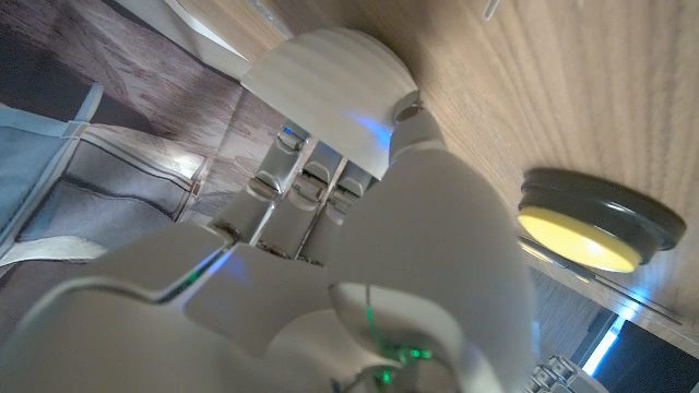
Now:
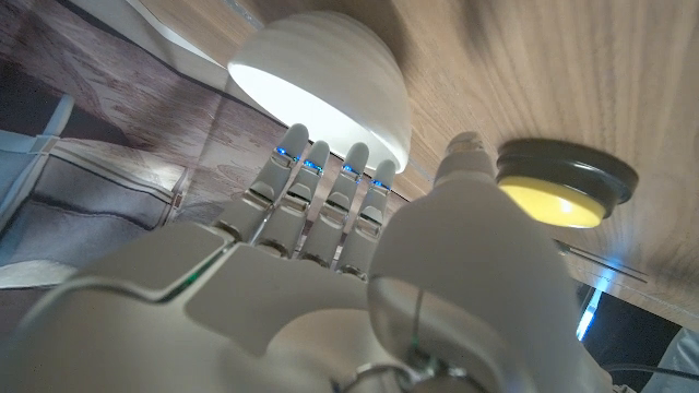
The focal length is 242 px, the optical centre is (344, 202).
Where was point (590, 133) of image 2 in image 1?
[633, 175]
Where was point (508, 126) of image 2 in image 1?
[537, 154]
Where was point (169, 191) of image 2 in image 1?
[189, 179]
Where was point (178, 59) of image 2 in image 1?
[202, 49]
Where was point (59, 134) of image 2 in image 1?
[89, 120]
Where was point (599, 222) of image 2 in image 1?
[633, 268]
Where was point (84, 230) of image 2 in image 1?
[109, 212]
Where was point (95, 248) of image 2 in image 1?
[119, 228]
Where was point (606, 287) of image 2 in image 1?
[632, 317]
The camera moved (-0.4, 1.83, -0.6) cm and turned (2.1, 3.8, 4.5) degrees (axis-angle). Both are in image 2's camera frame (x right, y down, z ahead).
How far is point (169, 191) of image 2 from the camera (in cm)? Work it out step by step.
Match in image 1: (189, 179)
Lens distortion: small
Without the rotation = (189, 179) rotated by (-2.1, -3.8, -4.5) degrees = (165, 200)
Shift in y = 200 − 191 = 9 px, too small to triangulate
Depth ≈ 43.6 cm
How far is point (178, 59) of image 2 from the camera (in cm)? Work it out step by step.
Match in image 1: (202, 49)
Lens distortion: small, but non-square pixels can throw off triangulation
Depth ≈ 39.6 cm
